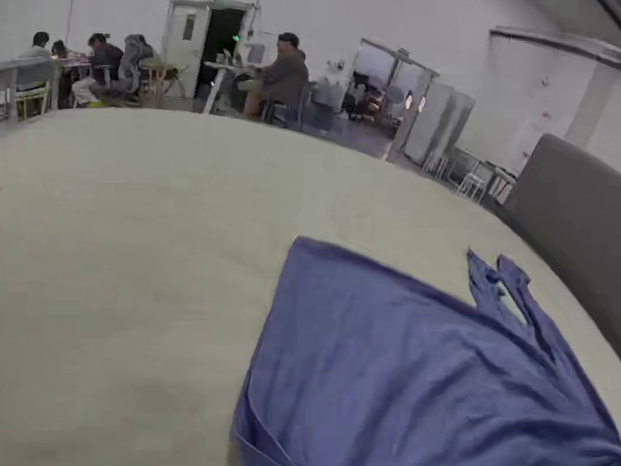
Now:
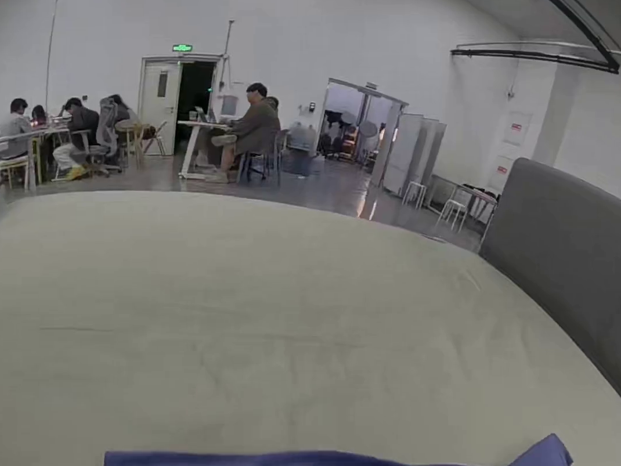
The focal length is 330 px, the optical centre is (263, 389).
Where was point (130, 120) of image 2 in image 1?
[153, 59]
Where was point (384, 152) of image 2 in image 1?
[408, 120]
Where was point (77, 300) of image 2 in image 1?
[131, 172]
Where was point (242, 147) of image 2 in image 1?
[267, 93]
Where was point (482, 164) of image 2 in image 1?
[507, 145]
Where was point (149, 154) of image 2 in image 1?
[169, 95]
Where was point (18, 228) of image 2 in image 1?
[56, 128]
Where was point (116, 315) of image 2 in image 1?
[174, 184]
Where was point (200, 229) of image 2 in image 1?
[242, 142]
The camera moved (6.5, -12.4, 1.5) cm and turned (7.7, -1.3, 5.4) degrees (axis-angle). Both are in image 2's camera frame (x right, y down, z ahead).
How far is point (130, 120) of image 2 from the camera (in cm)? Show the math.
In image 1: (153, 59)
Lens distortion: too large to triangulate
Depth ≈ 333.7 cm
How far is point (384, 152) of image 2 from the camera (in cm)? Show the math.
In image 1: (408, 120)
Lens distortion: too large to triangulate
Depth ≈ 555.2 cm
